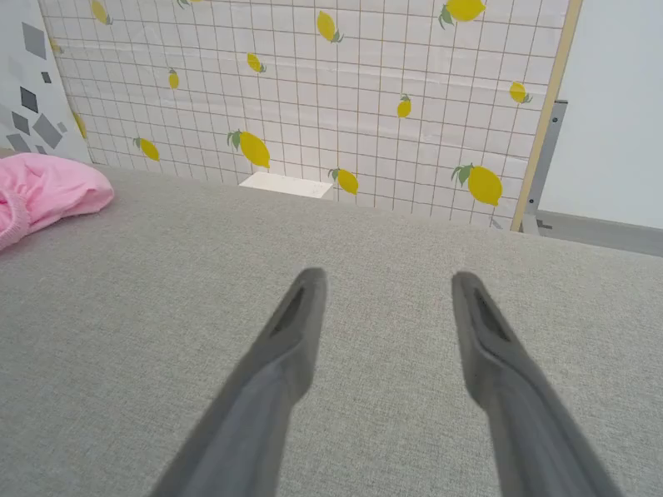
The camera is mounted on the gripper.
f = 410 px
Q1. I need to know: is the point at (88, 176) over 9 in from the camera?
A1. yes

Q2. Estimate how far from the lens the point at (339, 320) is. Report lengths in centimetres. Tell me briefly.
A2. The point at (339, 320) has a depth from the camera of 31.9 cm.

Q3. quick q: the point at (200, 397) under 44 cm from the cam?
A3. yes

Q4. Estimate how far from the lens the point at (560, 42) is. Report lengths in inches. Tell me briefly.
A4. From the viewpoint of this photo, the point at (560, 42) is 28.0 in away.

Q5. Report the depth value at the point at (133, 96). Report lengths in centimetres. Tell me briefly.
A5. The distance from the camera to the point at (133, 96) is 112.1 cm.

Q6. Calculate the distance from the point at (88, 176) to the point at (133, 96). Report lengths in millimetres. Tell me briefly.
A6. Between the point at (88, 176) and the point at (133, 96), the distance is 782 mm.

